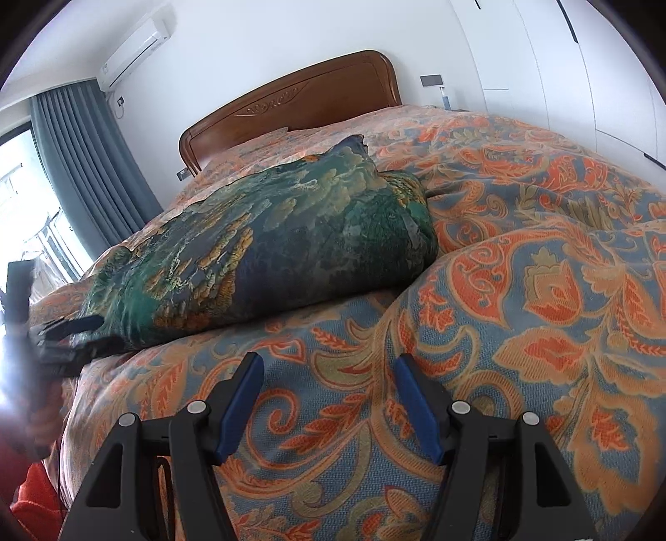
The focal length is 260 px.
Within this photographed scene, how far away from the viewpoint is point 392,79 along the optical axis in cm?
139.6

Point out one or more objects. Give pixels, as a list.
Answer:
- bed [520, 291]

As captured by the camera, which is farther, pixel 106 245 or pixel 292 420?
pixel 106 245

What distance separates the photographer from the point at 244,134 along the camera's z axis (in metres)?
1.598

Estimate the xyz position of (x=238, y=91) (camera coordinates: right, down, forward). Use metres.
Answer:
(-0.694, -1.546, 1.501)

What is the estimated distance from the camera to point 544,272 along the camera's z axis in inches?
4.38

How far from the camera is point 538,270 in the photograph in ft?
0.375

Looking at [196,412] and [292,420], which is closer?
[196,412]

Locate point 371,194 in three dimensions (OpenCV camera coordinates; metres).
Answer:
(0.031, -0.065, 0.168)

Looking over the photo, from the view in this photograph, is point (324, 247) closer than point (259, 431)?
No

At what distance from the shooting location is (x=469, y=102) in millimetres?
1493

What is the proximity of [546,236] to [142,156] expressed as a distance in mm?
2793

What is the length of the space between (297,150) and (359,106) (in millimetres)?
1004

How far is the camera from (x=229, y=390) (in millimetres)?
86

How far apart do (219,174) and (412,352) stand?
153.1cm

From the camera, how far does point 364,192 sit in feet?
0.558

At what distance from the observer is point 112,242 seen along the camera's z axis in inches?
59.49

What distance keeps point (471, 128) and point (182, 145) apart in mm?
2151
